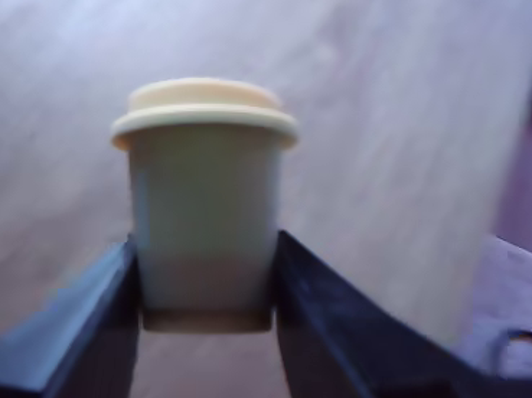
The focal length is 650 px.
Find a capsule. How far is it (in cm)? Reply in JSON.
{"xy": [205, 198], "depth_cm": 11.3}
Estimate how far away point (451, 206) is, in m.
0.249
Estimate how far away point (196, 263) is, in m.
0.114
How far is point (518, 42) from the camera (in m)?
0.303
